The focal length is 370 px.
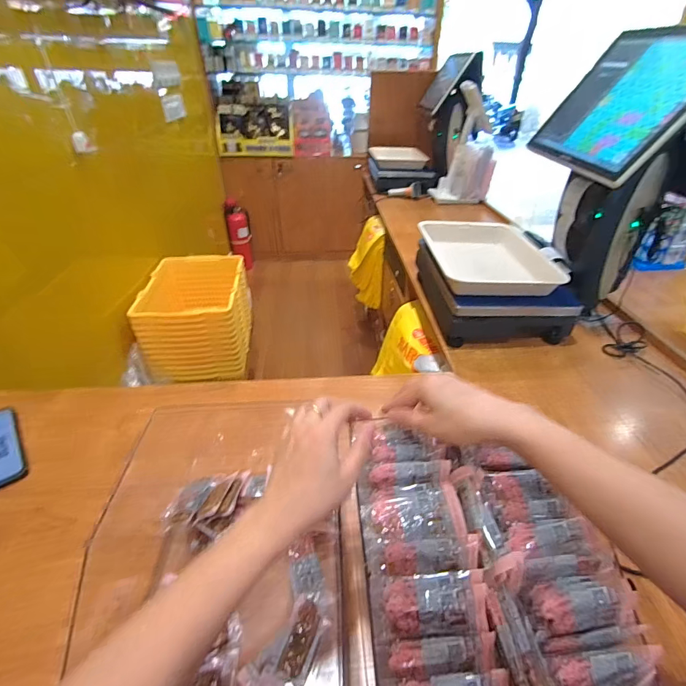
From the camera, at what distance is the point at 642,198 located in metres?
0.701

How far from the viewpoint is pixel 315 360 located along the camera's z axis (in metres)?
1.891

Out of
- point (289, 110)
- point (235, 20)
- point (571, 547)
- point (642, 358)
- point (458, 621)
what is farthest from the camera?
point (289, 110)

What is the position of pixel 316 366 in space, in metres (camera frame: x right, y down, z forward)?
(-0.133, 0.118, 1.858)

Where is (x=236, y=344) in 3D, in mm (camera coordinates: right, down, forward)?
(-377, 6, 1345)

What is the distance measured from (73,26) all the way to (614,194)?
2.648m

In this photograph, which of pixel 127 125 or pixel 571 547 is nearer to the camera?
pixel 571 547

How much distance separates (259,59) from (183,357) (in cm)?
191.0

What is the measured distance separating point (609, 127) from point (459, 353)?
508 mm

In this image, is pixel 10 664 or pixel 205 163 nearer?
pixel 10 664

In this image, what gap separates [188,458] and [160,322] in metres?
0.839

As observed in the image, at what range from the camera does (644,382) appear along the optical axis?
709 millimetres

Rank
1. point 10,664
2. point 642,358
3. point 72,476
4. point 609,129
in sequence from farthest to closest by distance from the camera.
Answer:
point 642,358
point 609,129
point 72,476
point 10,664

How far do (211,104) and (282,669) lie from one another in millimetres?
2652

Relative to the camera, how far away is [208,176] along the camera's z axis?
237.7 centimetres

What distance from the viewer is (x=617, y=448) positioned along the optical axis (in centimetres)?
59.2

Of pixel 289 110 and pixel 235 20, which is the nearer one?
pixel 235 20

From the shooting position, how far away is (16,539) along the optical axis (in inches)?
18.79

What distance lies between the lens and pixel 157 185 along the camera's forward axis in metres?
2.252

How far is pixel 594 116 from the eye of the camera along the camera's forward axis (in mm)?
719

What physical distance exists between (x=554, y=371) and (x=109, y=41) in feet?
9.115

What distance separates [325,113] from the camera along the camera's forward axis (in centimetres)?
234.6

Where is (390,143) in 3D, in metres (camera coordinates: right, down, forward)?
(0.263, -1.112, 2.047)
